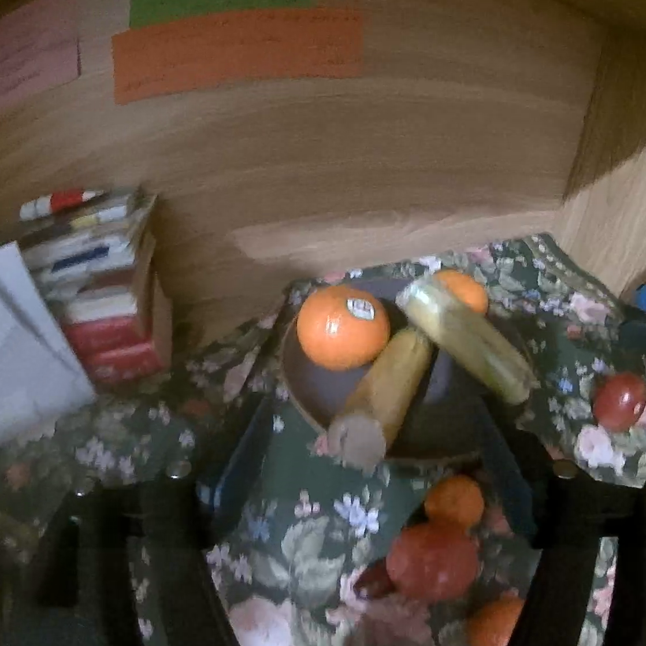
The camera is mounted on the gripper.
<question>To grasp the small orange at (342,323), what opening width is needed?</question>
<answer>6.3 cm.</answer>
<question>Quick one: depth of the small orange at (342,323)?</question>
<answer>23.2 cm.</answer>
<question>Distance, the orange-red fruit at (431,563) to the small orange at (342,323)?</question>
<answer>15.5 cm.</answer>
